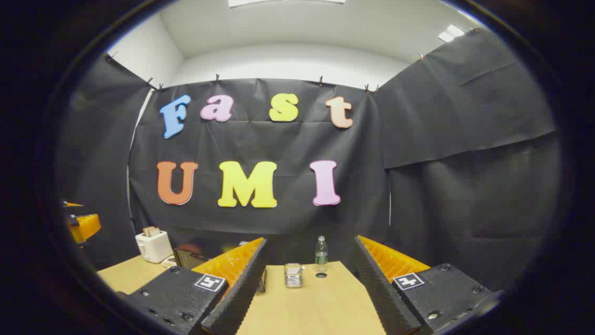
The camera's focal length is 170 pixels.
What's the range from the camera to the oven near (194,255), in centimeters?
45.4
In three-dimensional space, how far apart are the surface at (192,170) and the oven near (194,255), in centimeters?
62.3
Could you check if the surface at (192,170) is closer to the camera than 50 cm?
No.
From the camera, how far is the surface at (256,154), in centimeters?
102.9
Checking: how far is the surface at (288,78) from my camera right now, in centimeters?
124.9
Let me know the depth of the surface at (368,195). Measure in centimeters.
102.7
